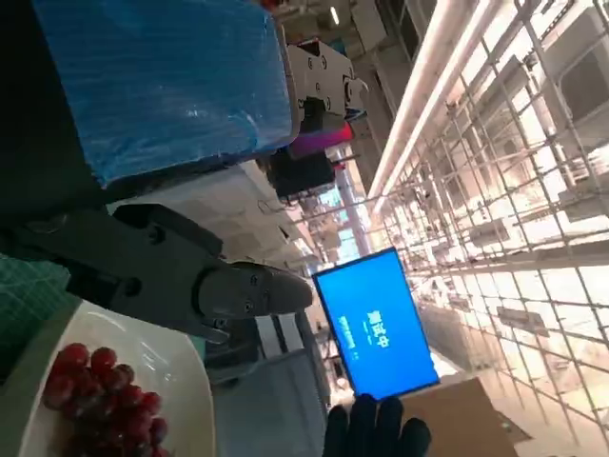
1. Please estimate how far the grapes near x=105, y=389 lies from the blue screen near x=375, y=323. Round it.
About 1.2 metres, straight-line.
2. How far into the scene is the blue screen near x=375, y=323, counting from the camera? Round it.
I'd estimate 1.4 metres.
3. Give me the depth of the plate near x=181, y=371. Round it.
About 0.4 metres.
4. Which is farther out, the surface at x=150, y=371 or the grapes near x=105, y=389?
The surface at x=150, y=371, by depth.
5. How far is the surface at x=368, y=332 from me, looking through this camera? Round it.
It's roughly 1.4 metres from the lens.
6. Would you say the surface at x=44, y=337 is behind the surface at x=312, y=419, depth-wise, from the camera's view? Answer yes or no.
no
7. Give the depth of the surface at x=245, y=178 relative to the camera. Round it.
The depth is 2.0 metres.
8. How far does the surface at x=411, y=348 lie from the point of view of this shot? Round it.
The surface at x=411, y=348 sits about 1.4 metres away.
